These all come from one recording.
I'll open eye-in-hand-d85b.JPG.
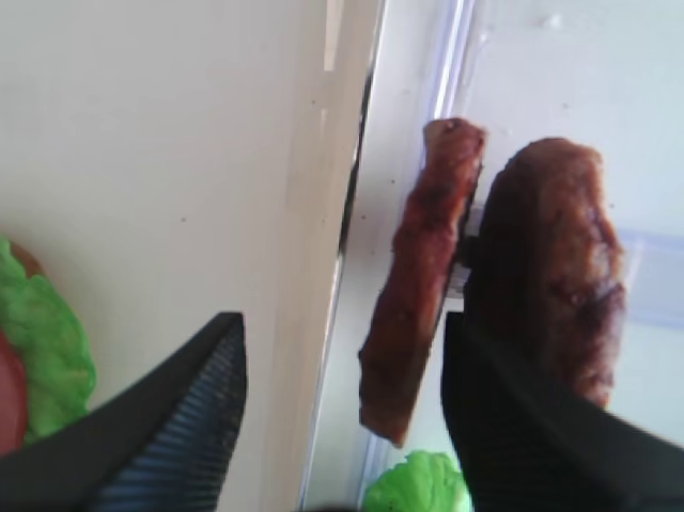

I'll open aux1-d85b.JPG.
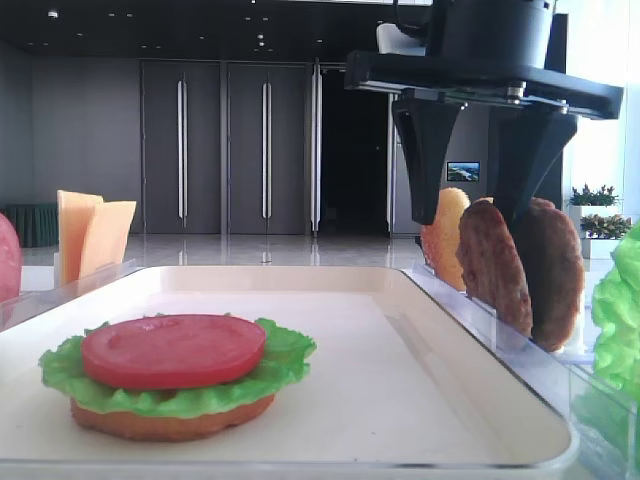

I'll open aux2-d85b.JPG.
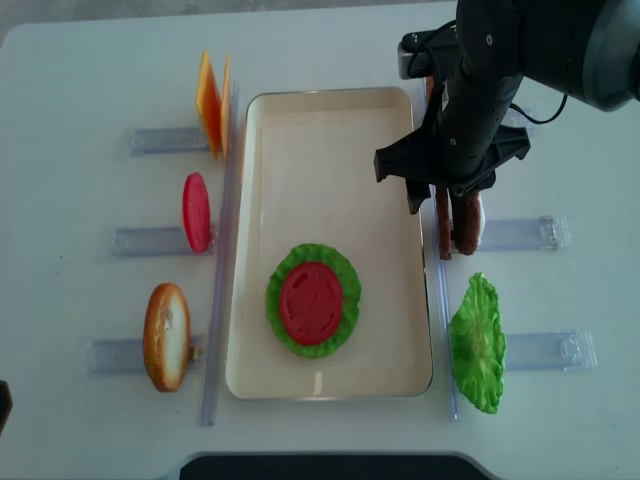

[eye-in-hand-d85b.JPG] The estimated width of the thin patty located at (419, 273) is 0.012 m.
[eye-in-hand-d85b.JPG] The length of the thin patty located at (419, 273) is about 0.077 m.
